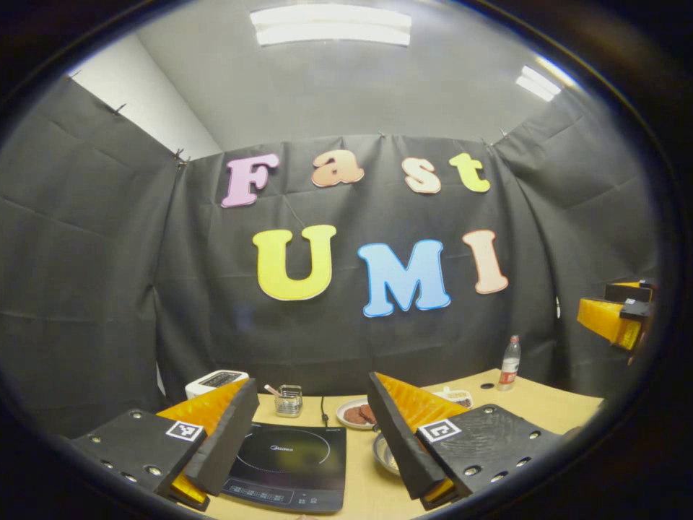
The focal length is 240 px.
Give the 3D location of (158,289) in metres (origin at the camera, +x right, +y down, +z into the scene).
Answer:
(-0.912, 0.161, 0.847)

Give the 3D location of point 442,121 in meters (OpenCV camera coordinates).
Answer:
(1.127, -1.718, 1.969)

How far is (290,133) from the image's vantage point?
2271 millimetres

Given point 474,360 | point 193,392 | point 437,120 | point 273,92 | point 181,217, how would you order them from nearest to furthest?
1. point 193,392
2. point 474,360
3. point 181,217
4. point 273,92
5. point 437,120

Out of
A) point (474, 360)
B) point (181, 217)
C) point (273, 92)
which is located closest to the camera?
point (474, 360)

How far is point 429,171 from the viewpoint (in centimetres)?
110.1

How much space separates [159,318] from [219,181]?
87.5 centimetres

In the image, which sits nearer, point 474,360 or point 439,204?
point 474,360

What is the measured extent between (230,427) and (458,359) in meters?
0.991

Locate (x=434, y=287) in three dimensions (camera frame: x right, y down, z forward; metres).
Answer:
(0.370, 0.128, 0.915)

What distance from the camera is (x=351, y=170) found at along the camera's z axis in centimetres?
108.4

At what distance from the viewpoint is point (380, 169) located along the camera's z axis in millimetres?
1094

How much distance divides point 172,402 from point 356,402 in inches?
36.53

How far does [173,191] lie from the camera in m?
1.025

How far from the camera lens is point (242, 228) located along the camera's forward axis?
0.970 meters

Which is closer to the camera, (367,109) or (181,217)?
(181,217)

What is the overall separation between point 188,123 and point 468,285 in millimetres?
2864

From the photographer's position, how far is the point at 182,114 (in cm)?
148.0

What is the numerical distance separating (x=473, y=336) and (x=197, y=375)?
1.242 meters

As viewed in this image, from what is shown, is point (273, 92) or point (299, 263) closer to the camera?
point (299, 263)

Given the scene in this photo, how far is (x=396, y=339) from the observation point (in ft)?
2.791

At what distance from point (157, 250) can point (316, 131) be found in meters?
2.229

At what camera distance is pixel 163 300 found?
83.7cm
